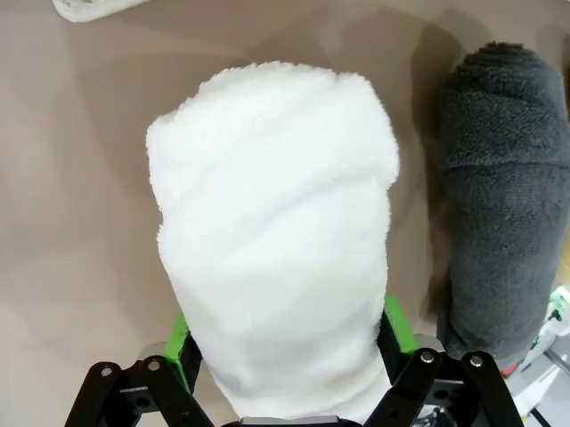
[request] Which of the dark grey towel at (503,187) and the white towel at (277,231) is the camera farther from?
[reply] The dark grey towel sits farther back.
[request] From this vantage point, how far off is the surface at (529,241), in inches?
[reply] 4.9in or so.
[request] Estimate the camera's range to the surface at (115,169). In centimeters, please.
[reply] 13.4cm, roughly.
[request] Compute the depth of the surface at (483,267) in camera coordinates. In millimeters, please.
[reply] Maybe 146mm.
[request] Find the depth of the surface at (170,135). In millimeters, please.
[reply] Estimated at 78mm.
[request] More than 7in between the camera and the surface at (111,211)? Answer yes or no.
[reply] no
